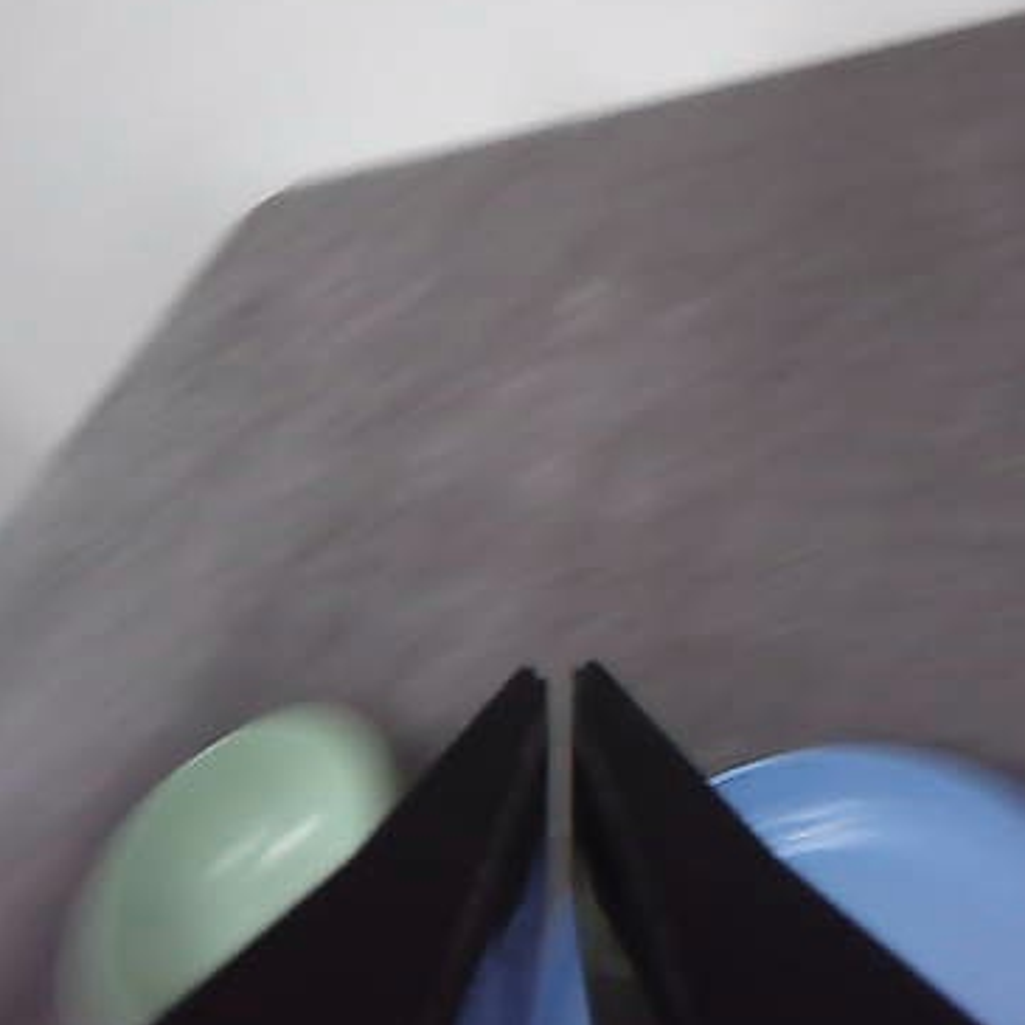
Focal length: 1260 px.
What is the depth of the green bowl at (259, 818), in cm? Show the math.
True size ≈ 16.9 cm
Edges: (58, 985), (366, 728)
Apparent size = √((366 - 58)² + (985 - 728)²) = 401 px
Distance from the camera = focal length × true size / apparent size = 1260 × 16.9 / 401 = 53.1 cm
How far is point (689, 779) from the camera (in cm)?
9.8
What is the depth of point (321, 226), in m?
0.98
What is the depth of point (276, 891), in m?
0.53
